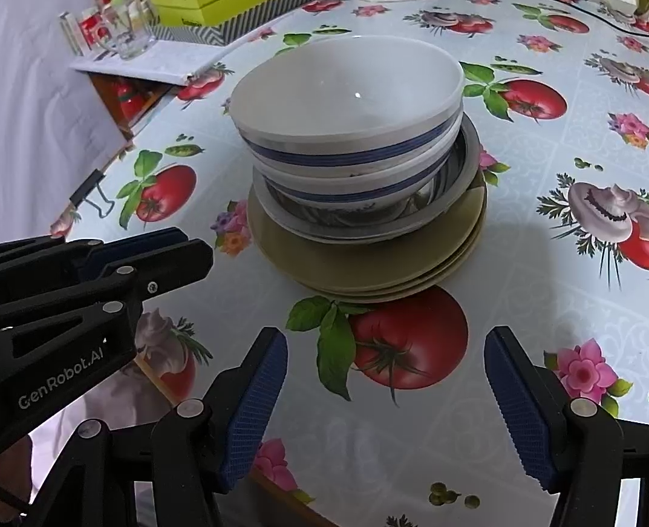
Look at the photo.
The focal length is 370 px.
Input: Is the gap between the camera and the spot at pixel (496, 253) smaller than 40 centimeters? (yes/no)
Output: yes
Input: How far away does the spot at pixel (635, 13) sit from the point where this was shot? Tell me briefly.
Output: Maybe 34.2 centimeters.
Input: Which is the closer of the two, the spot at pixel (492, 417) or the spot at pixel (476, 525)? Tell me briefly.
Output: I'd say the spot at pixel (476, 525).
Input: Estimate how far the spot at pixel (404, 52) lies from the spot at pixel (492, 417) in the physical scene. Tell me briefly.
Output: It comes to 19.8 centimeters.
Input: How far would I have to move to get from the spot at pixel (565, 463) to the spot at pixel (476, 525) in a straight line? Tell me briefly.
Output: That's roughly 11.7 centimeters.
